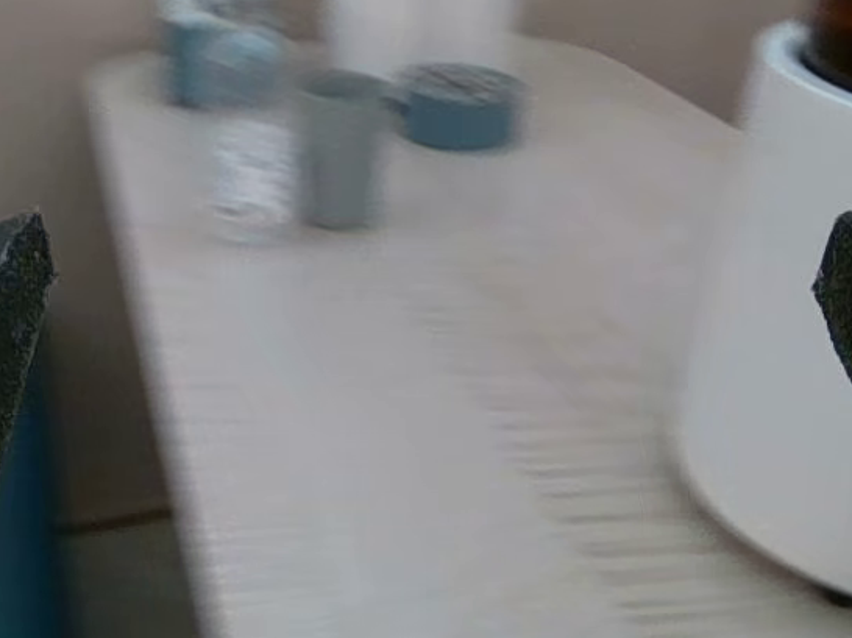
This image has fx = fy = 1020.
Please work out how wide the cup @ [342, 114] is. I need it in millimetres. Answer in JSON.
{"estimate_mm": 61}

